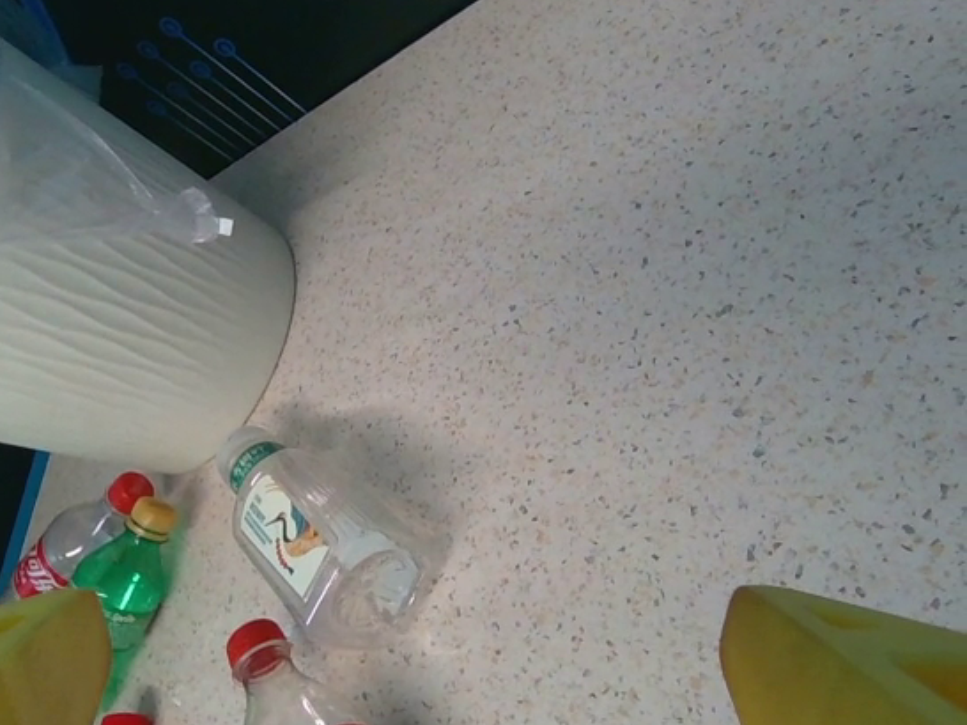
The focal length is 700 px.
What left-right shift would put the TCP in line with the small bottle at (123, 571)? 19.2 cm to the left
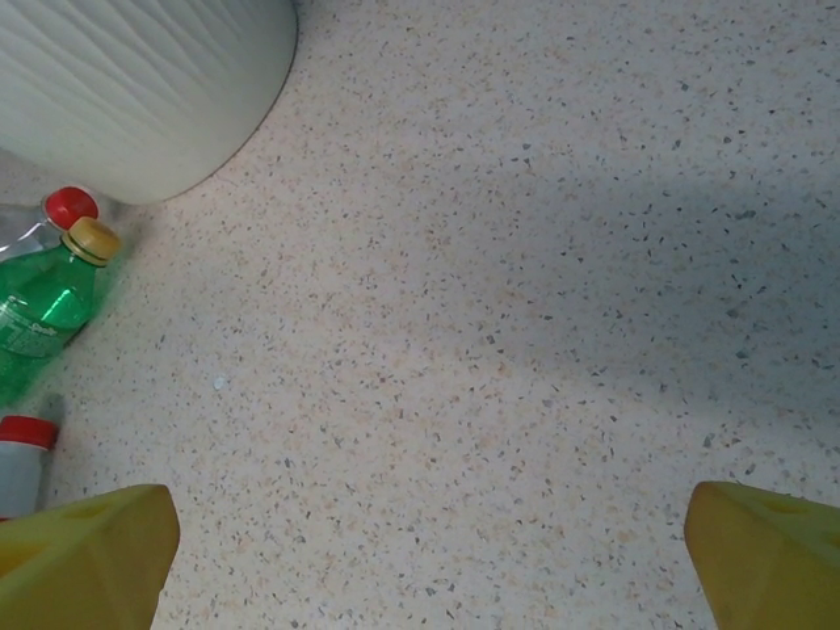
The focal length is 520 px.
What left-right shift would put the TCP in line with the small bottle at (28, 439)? 25.4 cm to the left
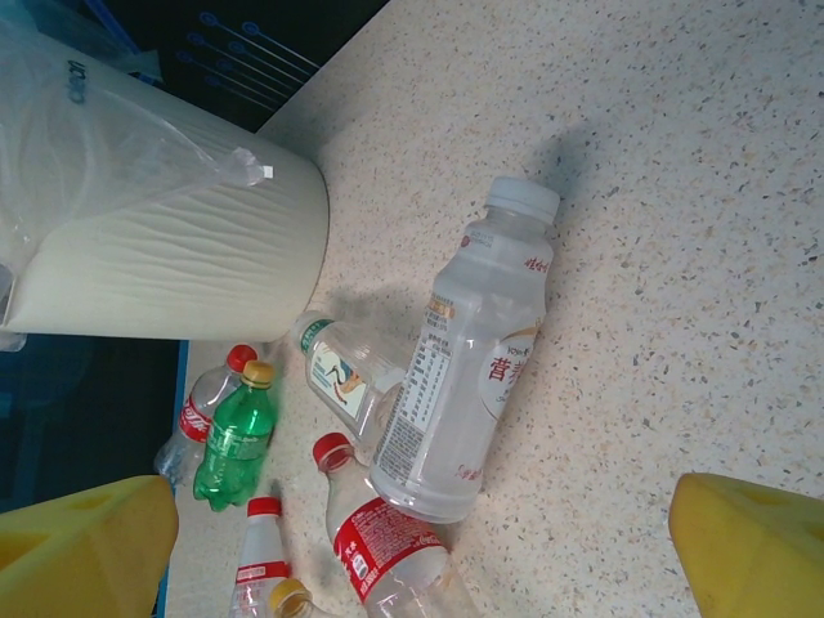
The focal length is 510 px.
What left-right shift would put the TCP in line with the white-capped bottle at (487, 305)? 3.7 cm to the right
